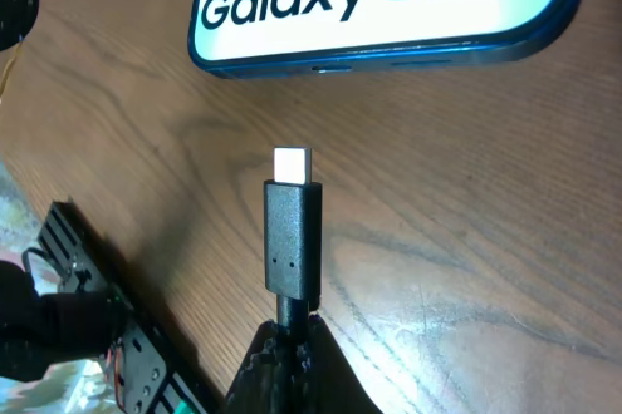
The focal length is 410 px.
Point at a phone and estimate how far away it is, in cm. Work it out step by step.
Location: (275, 29)
Edge pixels: (190, 30), (563, 30)
Size in pixels = 563 - 190 = 373 px
Physical size ≈ 7.2 cm
Depth = focal length * physical size / size in pixels = 410 * 7.2 / 373 = 7.9 cm
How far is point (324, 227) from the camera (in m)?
0.307
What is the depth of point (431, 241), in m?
0.260
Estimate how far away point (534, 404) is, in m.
0.216
